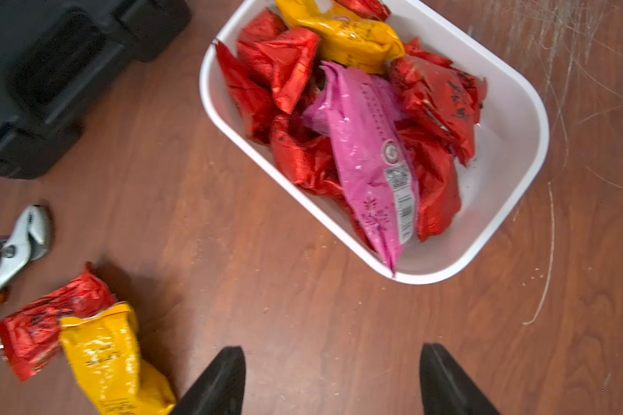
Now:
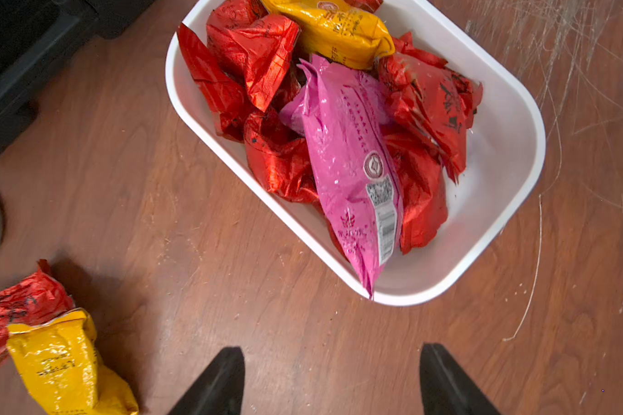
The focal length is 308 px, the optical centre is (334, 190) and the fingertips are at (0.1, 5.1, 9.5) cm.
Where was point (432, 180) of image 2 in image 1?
[445, 168]
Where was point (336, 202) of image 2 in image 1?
[358, 188]
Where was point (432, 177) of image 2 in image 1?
[445, 166]
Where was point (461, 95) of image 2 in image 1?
[467, 90]
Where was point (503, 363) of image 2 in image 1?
[525, 347]
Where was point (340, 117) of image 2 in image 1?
[359, 109]
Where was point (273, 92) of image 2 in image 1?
[297, 97]
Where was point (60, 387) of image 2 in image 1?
[106, 377]
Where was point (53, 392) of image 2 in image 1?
[99, 382]
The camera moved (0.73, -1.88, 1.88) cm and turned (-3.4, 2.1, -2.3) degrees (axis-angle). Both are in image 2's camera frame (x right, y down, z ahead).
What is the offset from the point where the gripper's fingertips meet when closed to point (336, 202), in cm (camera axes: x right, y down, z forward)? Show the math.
Match in image 1: (358, 188)
Lens distortion: small
Without the rotation = (358, 188) rotated by (3.4, -2.1, 2.3) degrees = (347, 170)
Shift in y = 170 - 202 = -32 px
Pixels from centre = 170 - 190 = -20 px
Depth = (focal length · move down - pixels from centre · move ahead) / shift = (308 · (-1.88) - (-20) · 1.88) / (-32) = (-579.04 - (-37.6)) / (-32) = -541.44 / (-32) = 16.9 cm
Right of the camera = (x - centre x) · depth / focal length = (336 - 334) · 16.9 / 308 = 0.1 cm
Down from the camera = (y - centre y) · depth / focal length = (202 - 190) · 16.9 / 308 = 0.7 cm
From the fingertips = (right, down, depth) - fingertips = (0.1, 0.7, 16.9) - (0.1, 5.1, 9.5) = (0.0, -4.4, 7.4) cm
Between the fingers? no
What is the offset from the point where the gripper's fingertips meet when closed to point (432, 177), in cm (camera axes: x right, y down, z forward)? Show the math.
Match in image 1: (445, 166)
Lens distortion: small
Without the rotation = (445, 166) rotated by (3.4, -2.1, 2.3) degrees = (434, 152)
Shift in y = 152 - 177 = -25 px
Pixels from centre = 152 - 190 = -38 px
Depth = (focal length · move down - pixels from centre · move ahead) / shift = (308 · (-1.88) - (-38) · 1.88) / (-25) = (-579.04 - (-71.44)) / (-25) = -507.6 / (-25) = 20.3 cm
Right of the camera = (x - centre x) · depth / focal length = (432 - 334) · 20.3 / 308 = 6.5 cm
Down from the camera = (y - centre y) · depth / focal length = (177 - 190) · 20.3 / 308 = -0.9 cm
From the fingertips = (right, down, depth) - fingertips = (6.5, -0.9, 20.3) - (0.1, 5.1, 9.5) = (6.4, -6.0, 10.8) cm
Between the fingers? no
